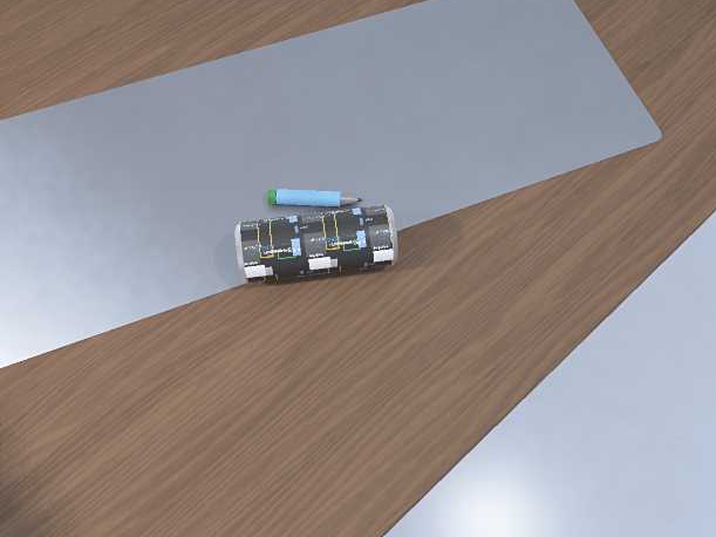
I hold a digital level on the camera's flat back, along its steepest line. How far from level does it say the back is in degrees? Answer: 23
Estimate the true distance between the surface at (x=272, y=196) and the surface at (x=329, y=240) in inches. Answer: 3.6
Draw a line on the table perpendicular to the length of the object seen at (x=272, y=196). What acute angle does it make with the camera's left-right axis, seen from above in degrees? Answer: 89
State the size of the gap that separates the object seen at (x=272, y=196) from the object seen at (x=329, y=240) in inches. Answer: 0.9
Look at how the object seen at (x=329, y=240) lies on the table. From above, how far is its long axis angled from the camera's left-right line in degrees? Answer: 8
